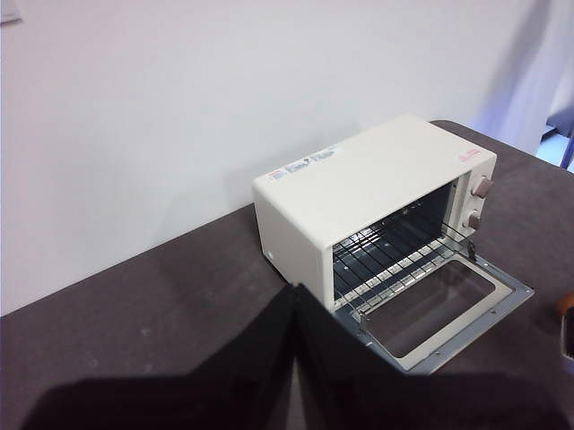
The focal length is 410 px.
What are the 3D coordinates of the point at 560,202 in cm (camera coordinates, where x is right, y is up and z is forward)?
(57.0, 2.9, 87.4)

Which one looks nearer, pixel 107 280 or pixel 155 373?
pixel 155 373

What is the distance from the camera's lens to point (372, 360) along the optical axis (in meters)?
0.083

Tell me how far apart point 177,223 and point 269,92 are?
1.121 feet

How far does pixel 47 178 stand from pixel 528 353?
816mm

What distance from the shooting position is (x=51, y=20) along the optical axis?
57.2 cm

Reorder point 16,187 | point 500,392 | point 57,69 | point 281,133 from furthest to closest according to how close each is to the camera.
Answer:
point 281,133 > point 16,187 > point 57,69 > point 500,392

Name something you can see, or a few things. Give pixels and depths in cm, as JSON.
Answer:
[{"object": "oven", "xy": [377, 198], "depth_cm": 60.9}]

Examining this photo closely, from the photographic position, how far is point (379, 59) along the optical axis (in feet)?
3.119

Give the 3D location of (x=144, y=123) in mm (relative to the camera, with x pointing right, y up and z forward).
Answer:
(-265, 164, 726)

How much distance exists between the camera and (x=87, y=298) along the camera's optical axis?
78.0cm

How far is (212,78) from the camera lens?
75.0 centimetres

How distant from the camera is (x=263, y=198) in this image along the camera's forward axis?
2.161 feet

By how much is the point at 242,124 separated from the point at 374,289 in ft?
1.392

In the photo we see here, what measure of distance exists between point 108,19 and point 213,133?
10.52 inches

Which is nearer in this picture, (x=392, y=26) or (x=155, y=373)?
(x=155, y=373)

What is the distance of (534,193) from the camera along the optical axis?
0.906 metres

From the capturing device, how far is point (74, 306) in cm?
76.6
